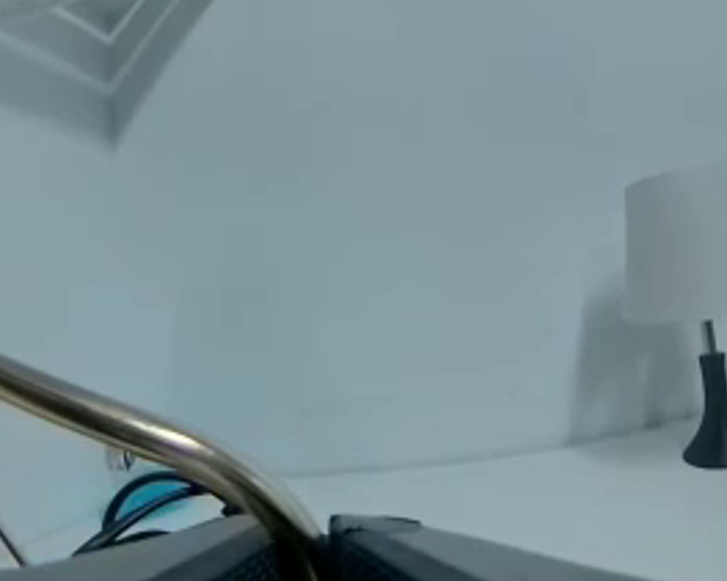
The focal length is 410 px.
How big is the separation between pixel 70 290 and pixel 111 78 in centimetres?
60.4

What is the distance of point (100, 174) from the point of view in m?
0.856

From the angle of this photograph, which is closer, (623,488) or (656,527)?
(656,527)

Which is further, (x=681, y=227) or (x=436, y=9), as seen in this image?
(x=436, y=9)

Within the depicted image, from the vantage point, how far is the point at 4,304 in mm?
563

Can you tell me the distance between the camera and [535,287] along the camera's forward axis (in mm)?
666

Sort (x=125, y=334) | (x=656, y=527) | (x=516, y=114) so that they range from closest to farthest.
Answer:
1. (x=656, y=527)
2. (x=516, y=114)
3. (x=125, y=334)

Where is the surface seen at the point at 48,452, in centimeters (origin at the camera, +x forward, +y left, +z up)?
(57.8, 55.1, -28.8)

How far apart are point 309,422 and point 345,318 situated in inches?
8.31

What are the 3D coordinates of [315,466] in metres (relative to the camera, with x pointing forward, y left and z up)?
(0.747, 0.087, -0.336)

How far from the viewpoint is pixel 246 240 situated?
0.791 m

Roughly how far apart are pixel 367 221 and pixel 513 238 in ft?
0.822

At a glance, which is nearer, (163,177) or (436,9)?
(436,9)

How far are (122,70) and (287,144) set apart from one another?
56.0cm

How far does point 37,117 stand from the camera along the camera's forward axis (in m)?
0.684

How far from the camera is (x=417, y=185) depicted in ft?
2.347

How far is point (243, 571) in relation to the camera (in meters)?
0.074

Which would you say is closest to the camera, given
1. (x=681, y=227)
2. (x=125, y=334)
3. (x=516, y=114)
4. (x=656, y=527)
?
(x=656, y=527)

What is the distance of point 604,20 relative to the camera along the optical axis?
64.0 centimetres

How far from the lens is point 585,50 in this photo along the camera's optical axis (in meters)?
0.649

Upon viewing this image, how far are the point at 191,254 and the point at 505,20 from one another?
767 millimetres

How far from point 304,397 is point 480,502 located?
1.203ft

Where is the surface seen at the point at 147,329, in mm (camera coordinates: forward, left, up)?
(844, 481, -85)
